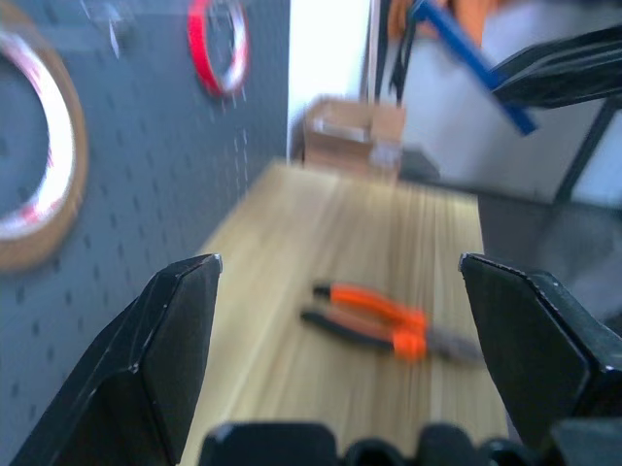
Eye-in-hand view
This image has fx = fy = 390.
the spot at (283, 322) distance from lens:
0.328 m
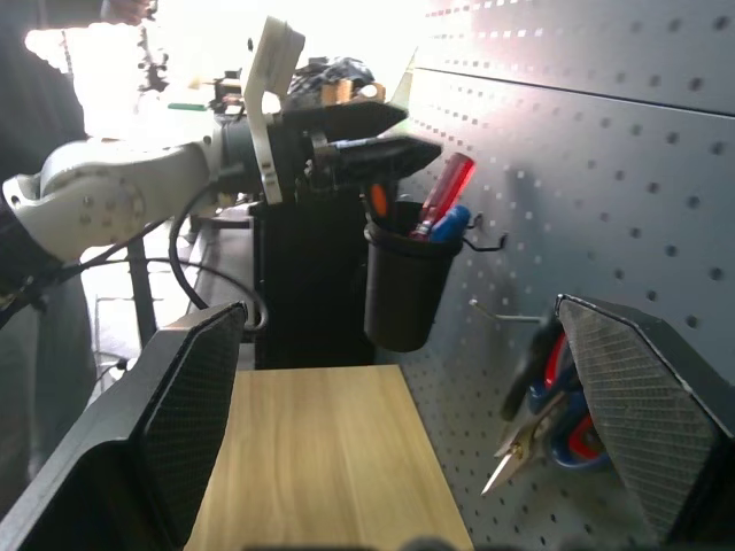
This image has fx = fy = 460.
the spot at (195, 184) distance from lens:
0.284 m
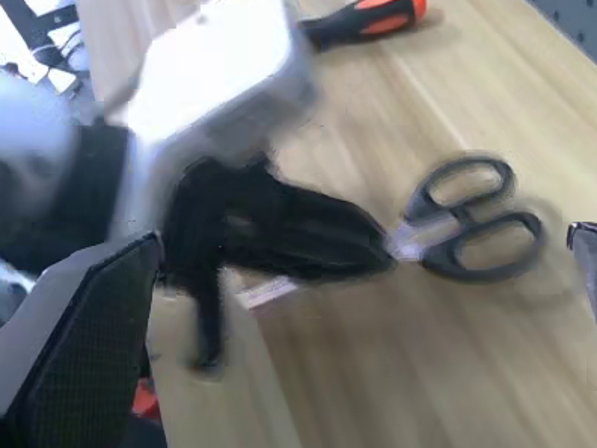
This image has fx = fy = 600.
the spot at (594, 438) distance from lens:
0.233 m
